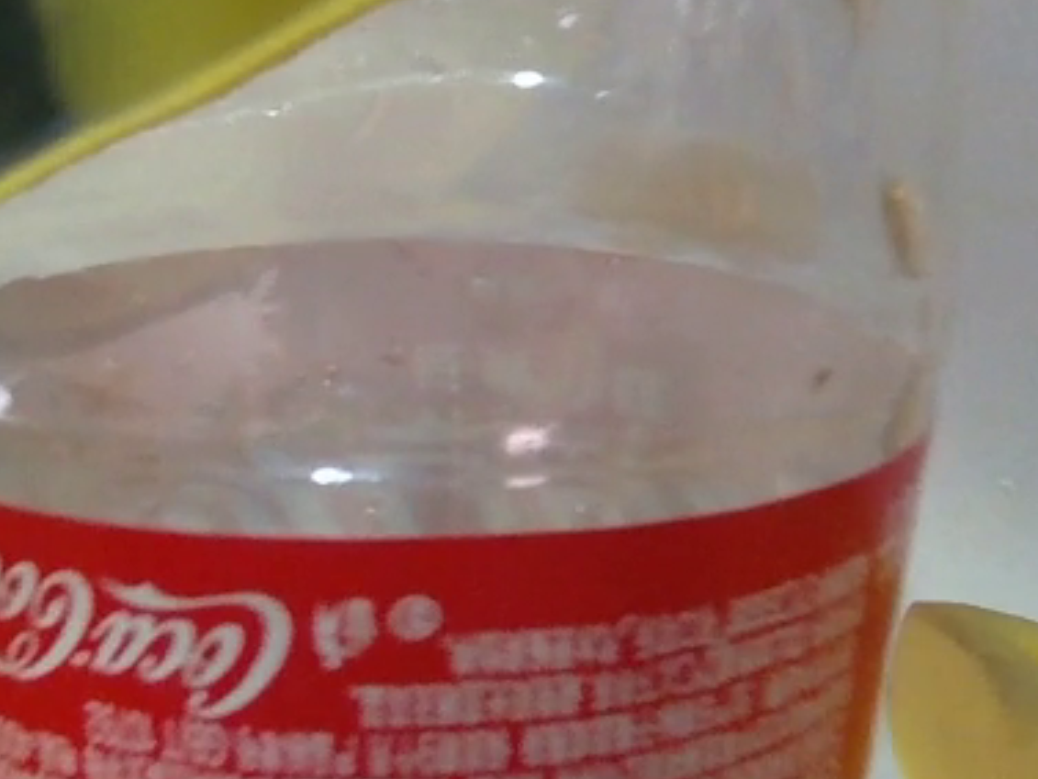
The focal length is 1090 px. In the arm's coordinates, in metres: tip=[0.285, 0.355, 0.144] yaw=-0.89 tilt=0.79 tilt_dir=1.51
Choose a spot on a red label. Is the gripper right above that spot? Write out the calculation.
Red label: pixel (400, 714)
Spot straight below the gripper: (461, 656)
Offset right in the image ~ 0.023 m (measured parallel to the ground, though from here the point appears left of the landing spot)
Offset up in the image ~ 0.011 m (measured parallel to the ground, though from here the point appears below the landing spot)
Image right, in the arm's axes = (cos(yaw), sin(yaw)) = (cos(-0.89), sin(-0.89)) = (0.629, -0.777)
Image up, in the arm's axes = (-sin(yaw), cos(yaw)) = (0.777, 0.629)
Move = offset right * image right + offset up * image up = 0.023 * (0.629, -0.777) + 0.011 * (0.777, 0.629) = (0.023, -0.011) m
New position = tip + move = (0.285, 0.355) + (0.023, -0.011) = (0.308, 0.344) m
Length of the move = sqrt(0.023**2 + (-0.011)**2) = 0.025 m
Lined up (within 0.02 m)? 0.025 >= 0.02, so no
